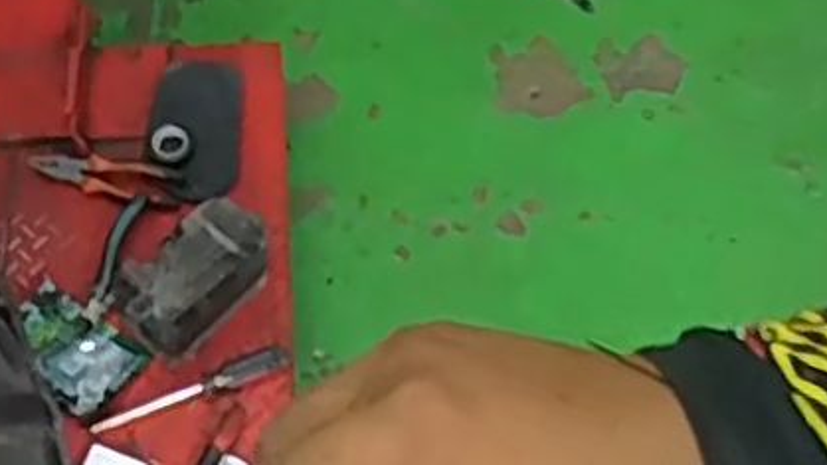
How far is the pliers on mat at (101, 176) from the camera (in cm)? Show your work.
Edge pixels: (31, 156), (173, 180)
Actual size ~ 18.0 cm
Apparent size = sqrt((173 - 31)**2 + (180 - 156)**2) = 144 px
Focal length ~ 1180 px
Depth = focal length * actual size / apparent size = 1180 * 18.0 / 144 = 147.5 cm
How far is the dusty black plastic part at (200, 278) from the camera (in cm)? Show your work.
Edge pixels: (131, 332), (257, 215)
Actual size ~ 19.6 cm
Apparent size = sqrt((257 - 131)**2 + (332 - 215)**2) = 172 px
Depth = focal length * actual size / apparent size = 1180 * 19.6 / 172 = 134.5 cm
